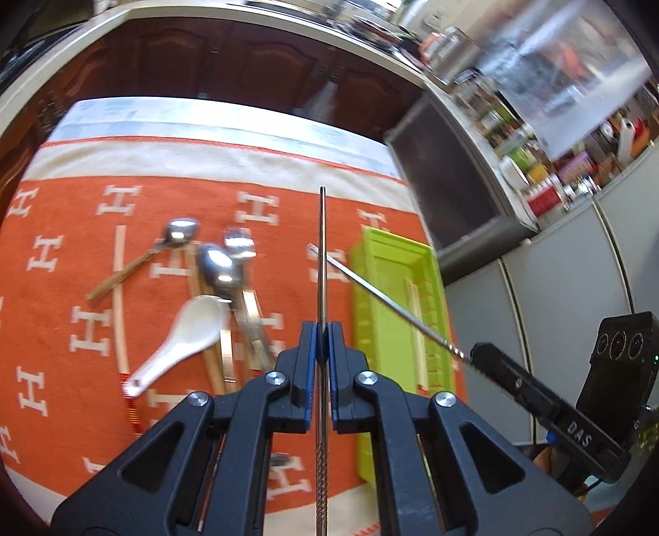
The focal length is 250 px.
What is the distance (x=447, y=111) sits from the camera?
2.200 feet

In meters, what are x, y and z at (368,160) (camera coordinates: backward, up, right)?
(-0.456, 0.190, 0.088)

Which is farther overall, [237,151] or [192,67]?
[192,67]

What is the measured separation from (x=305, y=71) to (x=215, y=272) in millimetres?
795

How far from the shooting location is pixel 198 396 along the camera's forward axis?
0.216 feet

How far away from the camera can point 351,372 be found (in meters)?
0.084

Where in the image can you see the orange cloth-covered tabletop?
(62,289)

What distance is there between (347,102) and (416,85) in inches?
11.20

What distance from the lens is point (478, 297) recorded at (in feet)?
2.077

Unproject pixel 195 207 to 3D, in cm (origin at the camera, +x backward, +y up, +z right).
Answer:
(-25.7, 5.9, -14.4)

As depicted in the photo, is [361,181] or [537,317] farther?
[537,317]

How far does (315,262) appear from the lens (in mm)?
297

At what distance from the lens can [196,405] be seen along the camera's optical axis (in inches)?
2.43

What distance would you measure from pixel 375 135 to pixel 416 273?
877 mm

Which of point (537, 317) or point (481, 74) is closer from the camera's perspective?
point (537, 317)

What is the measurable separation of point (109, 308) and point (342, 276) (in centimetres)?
26.1

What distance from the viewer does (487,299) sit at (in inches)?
23.83

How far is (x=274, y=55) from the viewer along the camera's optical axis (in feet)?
1.994

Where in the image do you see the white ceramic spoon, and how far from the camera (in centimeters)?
(185, 334), 19.1 centimeters
